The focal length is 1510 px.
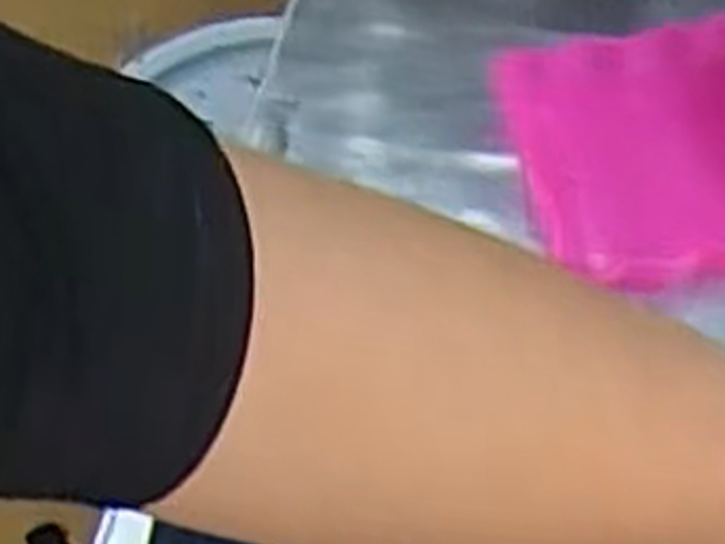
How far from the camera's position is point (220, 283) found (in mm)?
259

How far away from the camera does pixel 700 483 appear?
0.306 metres

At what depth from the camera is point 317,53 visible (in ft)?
2.006

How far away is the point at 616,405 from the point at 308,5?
0.362 meters

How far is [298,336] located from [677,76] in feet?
1.122

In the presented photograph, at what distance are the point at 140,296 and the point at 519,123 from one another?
354 mm

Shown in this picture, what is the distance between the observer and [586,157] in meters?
0.566

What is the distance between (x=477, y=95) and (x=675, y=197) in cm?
9.0

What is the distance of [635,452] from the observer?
0.991ft

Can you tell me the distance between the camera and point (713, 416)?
31.0 cm

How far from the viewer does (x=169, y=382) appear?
25.4 cm

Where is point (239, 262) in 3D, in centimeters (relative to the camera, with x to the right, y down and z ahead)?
(-2.1, -0.2, 26.2)

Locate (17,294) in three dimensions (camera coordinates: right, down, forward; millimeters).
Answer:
(-52, 3, 235)

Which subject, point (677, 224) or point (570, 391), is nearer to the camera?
point (570, 391)

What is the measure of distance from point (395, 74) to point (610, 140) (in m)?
0.092

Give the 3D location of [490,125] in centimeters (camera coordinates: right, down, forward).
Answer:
(5.0, -5.7, 58.3)

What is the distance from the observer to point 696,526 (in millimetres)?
308

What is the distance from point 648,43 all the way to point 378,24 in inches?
4.38

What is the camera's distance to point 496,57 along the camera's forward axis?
59.2 cm
